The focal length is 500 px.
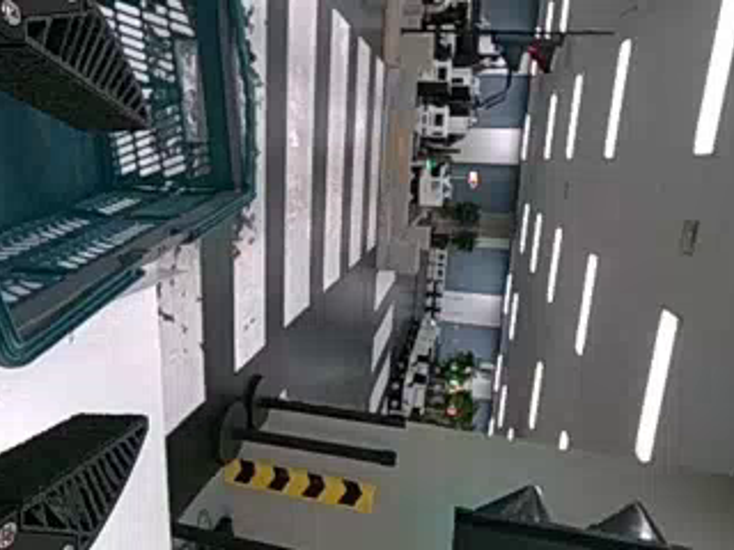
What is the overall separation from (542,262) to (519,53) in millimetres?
4585

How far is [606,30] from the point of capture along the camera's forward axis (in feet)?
21.269

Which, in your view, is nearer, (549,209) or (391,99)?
(391,99)

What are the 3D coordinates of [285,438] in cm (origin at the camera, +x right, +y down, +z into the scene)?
(-41.6, 83.1, 249.8)

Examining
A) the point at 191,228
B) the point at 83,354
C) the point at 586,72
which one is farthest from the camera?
the point at 586,72

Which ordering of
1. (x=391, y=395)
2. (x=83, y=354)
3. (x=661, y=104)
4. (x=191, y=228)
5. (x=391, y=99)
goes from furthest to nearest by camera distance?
(x=391, y=395)
(x=391, y=99)
(x=661, y=104)
(x=83, y=354)
(x=191, y=228)

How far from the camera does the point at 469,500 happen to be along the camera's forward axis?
2.491 meters

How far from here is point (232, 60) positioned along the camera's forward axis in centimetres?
41.2

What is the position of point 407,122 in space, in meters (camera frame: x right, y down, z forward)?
(0.585, -2.283, 7.471)

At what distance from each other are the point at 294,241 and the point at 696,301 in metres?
2.753

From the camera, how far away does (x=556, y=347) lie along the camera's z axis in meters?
7.758

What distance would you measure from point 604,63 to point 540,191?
14.075 ft

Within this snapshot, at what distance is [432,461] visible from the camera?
9.201ft

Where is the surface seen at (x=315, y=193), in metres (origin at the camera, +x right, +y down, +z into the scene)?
(-0.390, -0.606, 3.683)

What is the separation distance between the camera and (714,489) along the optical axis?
8.797 feet

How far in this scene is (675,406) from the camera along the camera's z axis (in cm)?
363.5

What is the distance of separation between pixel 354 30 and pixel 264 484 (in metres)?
3.791

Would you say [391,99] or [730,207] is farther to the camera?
[391,99]

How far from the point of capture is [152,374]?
23.50 inches

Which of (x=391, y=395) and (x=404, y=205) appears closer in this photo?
(x=404, y=205)

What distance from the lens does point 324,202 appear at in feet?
12.891

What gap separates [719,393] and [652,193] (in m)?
2.011

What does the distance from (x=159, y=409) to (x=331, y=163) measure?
3570mm
